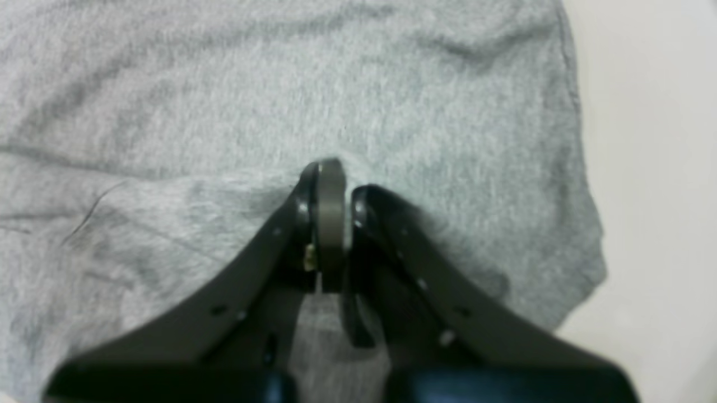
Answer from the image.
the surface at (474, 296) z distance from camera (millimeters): 62
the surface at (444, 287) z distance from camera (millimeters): 64
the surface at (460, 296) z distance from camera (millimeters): 62
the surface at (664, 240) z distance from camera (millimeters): 174
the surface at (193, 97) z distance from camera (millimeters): 142
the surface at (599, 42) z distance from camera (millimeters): 184
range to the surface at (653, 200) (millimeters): 178
